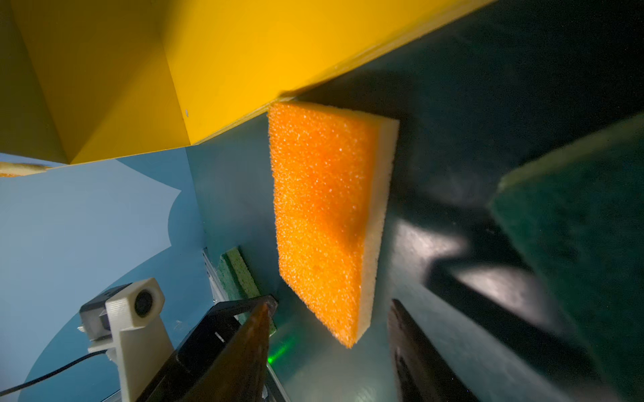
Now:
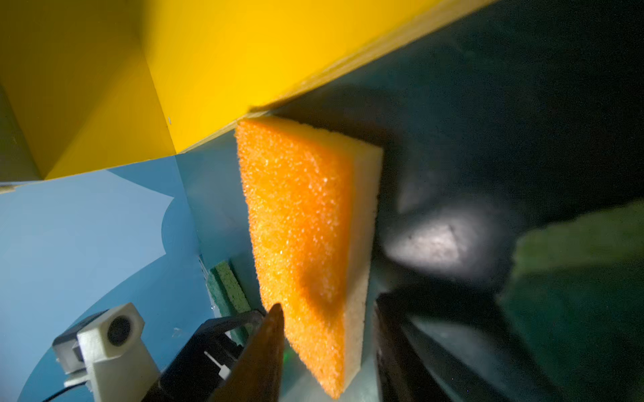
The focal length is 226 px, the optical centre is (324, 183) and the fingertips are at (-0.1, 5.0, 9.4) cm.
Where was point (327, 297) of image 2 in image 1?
[348, 247]
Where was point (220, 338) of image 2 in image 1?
[231, 320]
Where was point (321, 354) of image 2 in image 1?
[339, 305]
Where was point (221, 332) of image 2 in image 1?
[231, 315]
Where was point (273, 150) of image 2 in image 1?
[306, 124]
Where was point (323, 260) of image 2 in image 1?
[347, 213]
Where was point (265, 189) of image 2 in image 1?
[294, 160]
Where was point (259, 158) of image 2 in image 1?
[290, 134]
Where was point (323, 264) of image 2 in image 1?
[347, 217]
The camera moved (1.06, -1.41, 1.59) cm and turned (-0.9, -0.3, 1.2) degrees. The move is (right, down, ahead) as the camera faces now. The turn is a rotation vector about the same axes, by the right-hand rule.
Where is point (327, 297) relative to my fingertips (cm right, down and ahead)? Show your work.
Match in image 1: (348, 247)
Lens distortion: small
Corrected for the turn = (348, 247) rotated by (0.9, 0.3, -1.2) degrees = (350, 243)
Shift in y = 243 - 297 = -54 px
Pixels from centre = 243 - 183 = 60 px
Depth = (focal length * move down - pixels from centre * move ahead) / shift = (226 * (-1.41) - 60 * 1.59) / (-54) = (-318.66 - 95.4) / (-54) = -414.06 / (-54) = 7.7 cm
Right of the camera ~ 0.1 cm
Down from the camera ~ 3.6 cm
Offset = (right, down, depth) - fingertips = (0.1, 3.6, 7.7) - (-0.1, 5.0, 9.4) = (0.2, -1.4, -1.7) cm
Is that point where the fingertips would close? no
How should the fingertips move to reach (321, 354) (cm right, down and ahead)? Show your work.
Match in image 1: (339, 305)
Lens distortion: small
Corrected for the turn = (339, 305) rotated by (0.9, 0.3, -1.2) degrees = (343, 300)
Shift in y = 300 - 354 = -54 px
Pixels from centre = 300 - 183 = 117 px
Depth = (focal length * move down - pixels from centre * move ahead) / shift = (226 * (-1.41) - 117 * 1.59) / (-54) = (-318.66 - 186.03) / (-54) = -504.69 / (-54) = 9.3 cm
Right of the camera ~ -0.1 cm
Down from the camera ~ 6.7 cm
Offset = (right, down, depth) - fingertips = (-0.1, 6.7, 9.3) - (-0.1, 5.0, 9.4) = (0.0, 1.7, -0.1) cm
Is that point where the fingertips would close? maybe
